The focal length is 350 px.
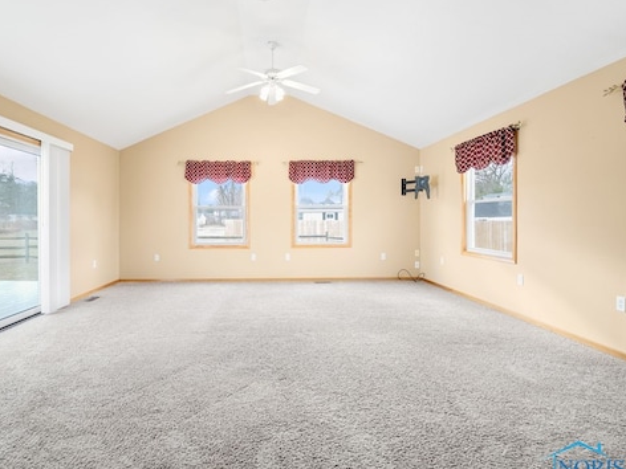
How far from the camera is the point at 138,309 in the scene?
4022mm

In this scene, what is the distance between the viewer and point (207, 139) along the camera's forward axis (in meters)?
5.91

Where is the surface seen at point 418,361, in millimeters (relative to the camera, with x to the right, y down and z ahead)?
(779, 962, 2814)

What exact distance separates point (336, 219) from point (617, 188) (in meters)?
3.87

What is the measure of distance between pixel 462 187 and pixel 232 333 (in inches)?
153

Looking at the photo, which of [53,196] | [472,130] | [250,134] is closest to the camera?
[53,196]

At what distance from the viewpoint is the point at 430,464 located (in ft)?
5.38

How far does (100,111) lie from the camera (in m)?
4.17

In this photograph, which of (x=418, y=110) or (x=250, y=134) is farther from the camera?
(x=250, y=134)

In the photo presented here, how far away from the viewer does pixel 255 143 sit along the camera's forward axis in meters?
6.04

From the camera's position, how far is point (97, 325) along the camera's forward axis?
3381 millimetres

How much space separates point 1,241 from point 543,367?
4.98 m

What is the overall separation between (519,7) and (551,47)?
568 millimetres

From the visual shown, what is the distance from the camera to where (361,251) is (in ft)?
21.0

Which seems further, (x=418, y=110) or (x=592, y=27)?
(x=418, y=110)

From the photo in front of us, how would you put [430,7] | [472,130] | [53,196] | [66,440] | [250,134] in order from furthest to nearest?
1. [250,134]
2. [472,130]
3. [53,196]
4. [430,7]
5. [66,440]

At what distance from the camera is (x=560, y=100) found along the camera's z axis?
3.62 meters

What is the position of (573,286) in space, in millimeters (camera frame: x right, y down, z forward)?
(2343, 469, 3533)

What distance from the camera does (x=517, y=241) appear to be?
4.24 meters

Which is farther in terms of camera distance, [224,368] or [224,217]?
[224,217]

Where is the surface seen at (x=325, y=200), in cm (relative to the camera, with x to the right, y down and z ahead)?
(19, -62, 635)

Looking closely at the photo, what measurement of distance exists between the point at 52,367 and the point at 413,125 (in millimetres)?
5483

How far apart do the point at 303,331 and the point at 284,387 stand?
1.16 meters
